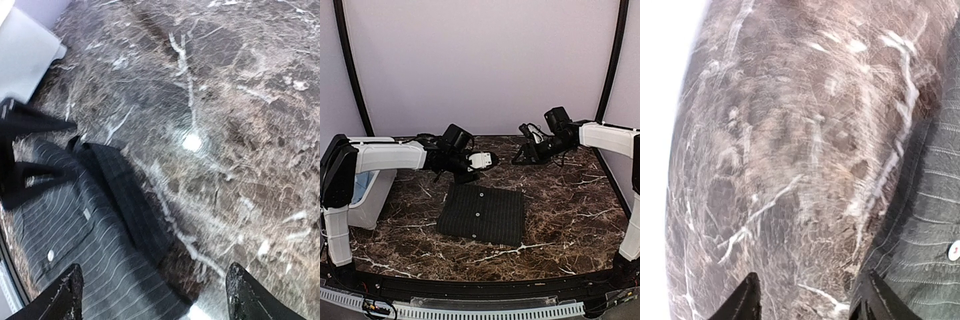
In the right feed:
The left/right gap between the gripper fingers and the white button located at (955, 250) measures 7.8 centimetres to the right.
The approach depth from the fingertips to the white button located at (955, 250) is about 0.8 centimetres.
